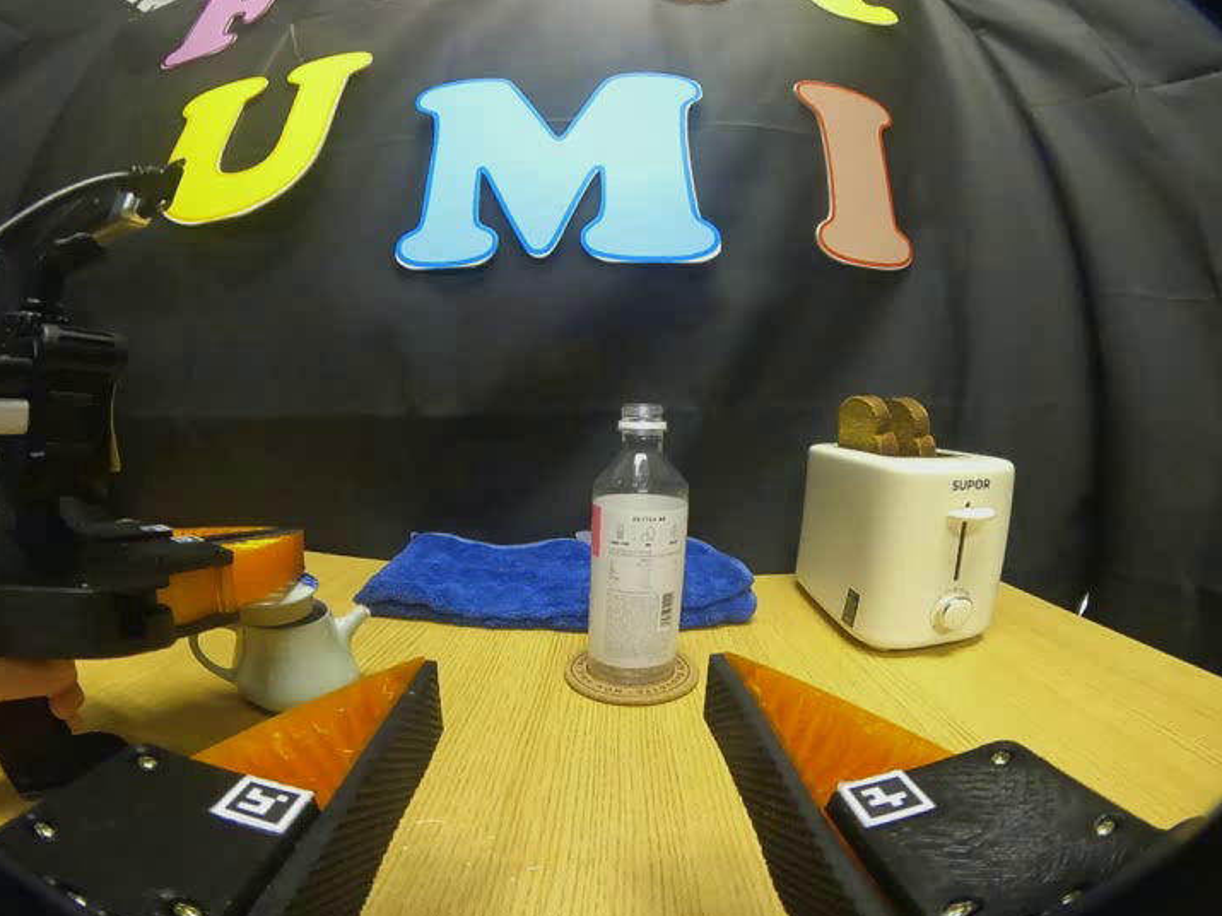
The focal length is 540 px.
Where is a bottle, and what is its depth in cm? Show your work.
Position in the image: (638, 520)
Endpoints: (589, 540), (685, 547)
Size in the image = sqrt((685 - 589)^2 + (547 - 540)^2) = 96 px
Actual size: about 5.4 cm
Depth = focal length * actual size / size in the image = 540 * 5.4 / 96 = 30.4 cm
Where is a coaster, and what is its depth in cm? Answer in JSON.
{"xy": [629, 696], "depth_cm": 28.8}
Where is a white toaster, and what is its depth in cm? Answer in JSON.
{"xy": [903, 511], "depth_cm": 30.6}
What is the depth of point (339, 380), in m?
0.540
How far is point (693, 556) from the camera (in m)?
0.489
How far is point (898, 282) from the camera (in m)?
0.526
